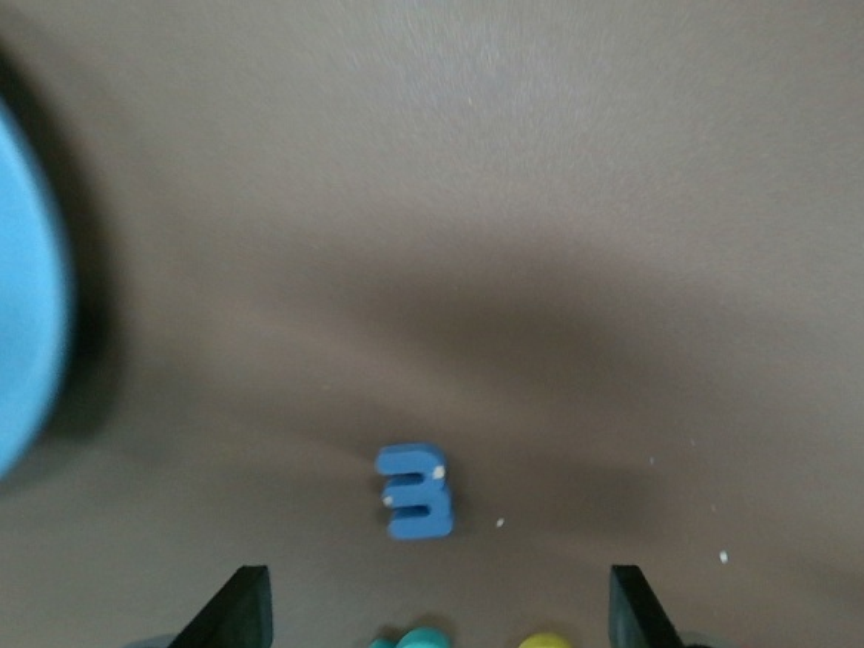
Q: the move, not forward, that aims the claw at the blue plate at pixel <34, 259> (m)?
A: left by 0.131 and up by 0.093
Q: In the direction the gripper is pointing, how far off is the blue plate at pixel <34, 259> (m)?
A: 0.025
